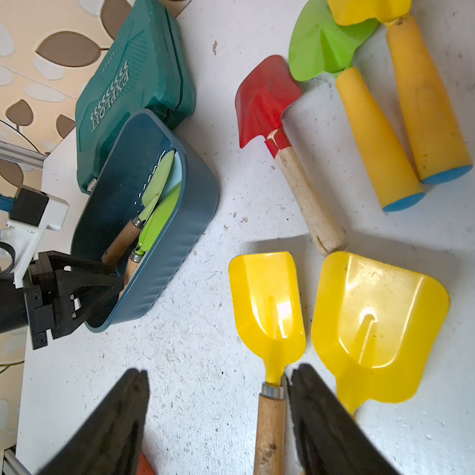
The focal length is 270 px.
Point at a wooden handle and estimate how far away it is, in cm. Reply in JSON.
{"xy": [271, 413], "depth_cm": 21.1}
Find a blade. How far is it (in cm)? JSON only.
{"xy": [155, 187], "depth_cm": 33.7}
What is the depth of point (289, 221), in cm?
24.0
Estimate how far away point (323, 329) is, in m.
0.199
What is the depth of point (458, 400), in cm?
15.6
